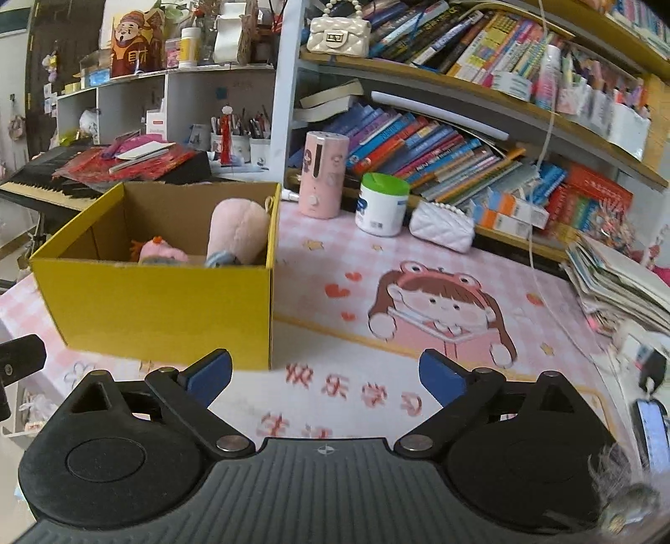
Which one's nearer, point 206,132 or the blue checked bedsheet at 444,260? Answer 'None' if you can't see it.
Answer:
None
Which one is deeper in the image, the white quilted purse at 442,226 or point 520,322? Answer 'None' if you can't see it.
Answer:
the white quilted purse at 442,226
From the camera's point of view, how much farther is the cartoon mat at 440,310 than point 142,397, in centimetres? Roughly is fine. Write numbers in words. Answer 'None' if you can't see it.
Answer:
thirty-four centimetres
